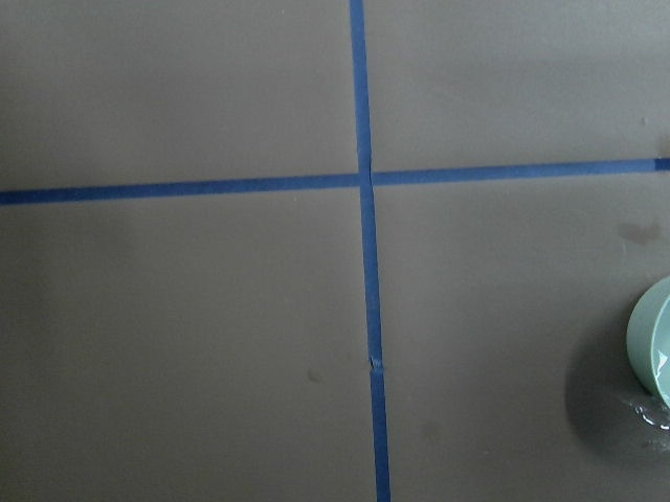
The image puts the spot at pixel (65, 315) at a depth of 340 mm.
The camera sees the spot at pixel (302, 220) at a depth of 344 mm.
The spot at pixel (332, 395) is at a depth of 347 mm.
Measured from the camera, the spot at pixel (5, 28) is 334 mm away.
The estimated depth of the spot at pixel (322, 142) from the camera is 344 mm.
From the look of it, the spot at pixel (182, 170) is 341 mm from the camera.
